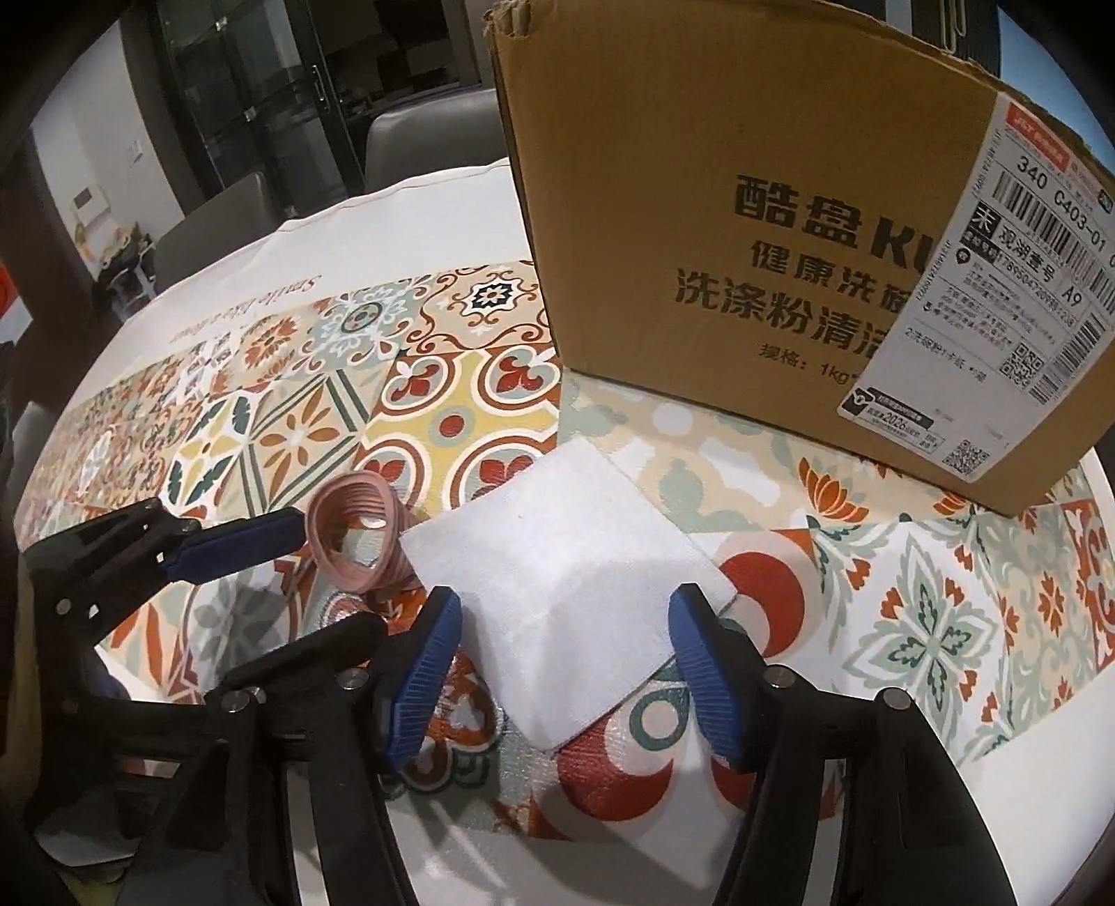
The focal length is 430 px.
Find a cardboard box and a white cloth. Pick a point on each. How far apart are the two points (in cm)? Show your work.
Cardboard box: pixel (741, 184), depth ≈ 8.1 cm
White cloth: pixel (563, 564), depth ≈ 13.0 cm
Difference in the image plane ≈ 10.8 cm
Depth difference = 13.0 - 8.1 = 4.9 cm
Total distance = √(difference in the image plane² + depth difference²) = √(10.8² + 4.9²) = 11.9 cm
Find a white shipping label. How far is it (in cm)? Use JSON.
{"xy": [927, 385], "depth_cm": 9.7}
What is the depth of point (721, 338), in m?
0.127
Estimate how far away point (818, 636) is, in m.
0.110
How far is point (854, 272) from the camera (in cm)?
8.4
